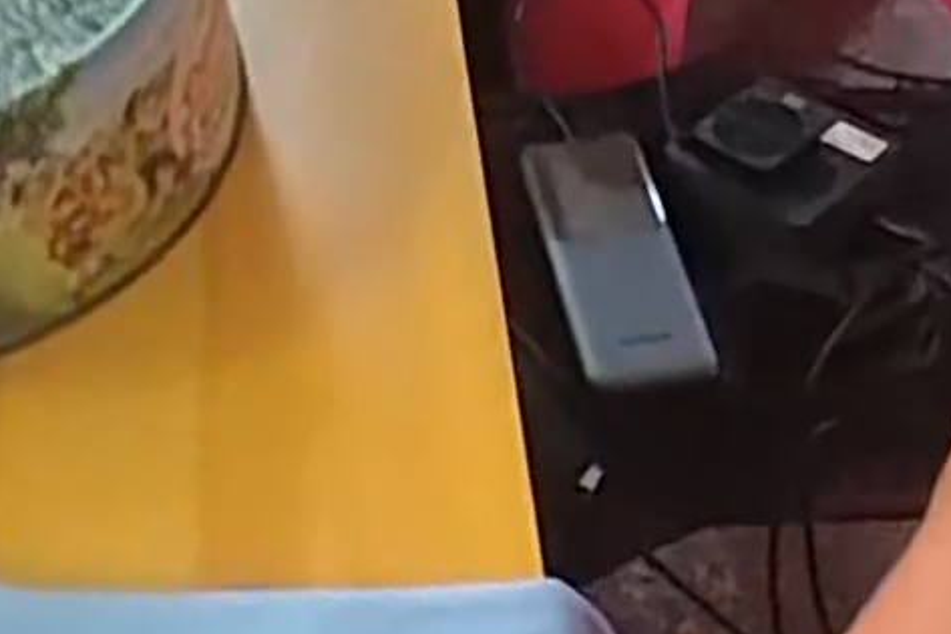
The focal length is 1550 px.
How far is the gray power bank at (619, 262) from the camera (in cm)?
62.7
